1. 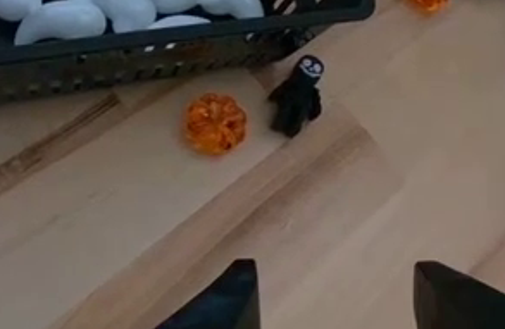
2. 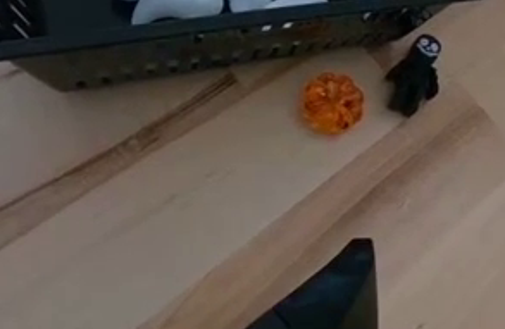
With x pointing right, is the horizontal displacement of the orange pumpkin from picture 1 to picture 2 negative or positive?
positive
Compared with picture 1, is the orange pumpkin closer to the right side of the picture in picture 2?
yes
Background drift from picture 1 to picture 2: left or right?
right
